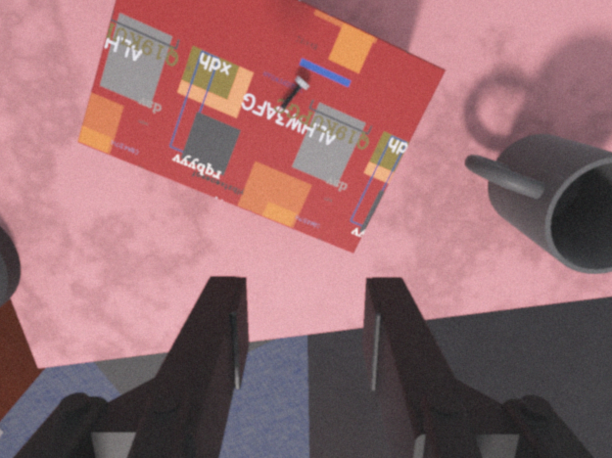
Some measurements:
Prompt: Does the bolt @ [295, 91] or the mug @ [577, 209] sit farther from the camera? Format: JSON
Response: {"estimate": "mug"}

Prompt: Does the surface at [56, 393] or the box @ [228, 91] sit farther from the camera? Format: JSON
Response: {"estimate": "surface at [56, 393]"}

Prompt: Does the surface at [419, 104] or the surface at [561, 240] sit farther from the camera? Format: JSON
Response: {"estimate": "surface at [561, 240]"}

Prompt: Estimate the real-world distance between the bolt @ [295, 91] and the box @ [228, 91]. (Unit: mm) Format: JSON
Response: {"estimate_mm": 32}

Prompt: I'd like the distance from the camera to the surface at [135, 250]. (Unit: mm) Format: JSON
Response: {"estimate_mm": 353}

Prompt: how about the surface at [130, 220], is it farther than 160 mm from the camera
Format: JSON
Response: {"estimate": true}

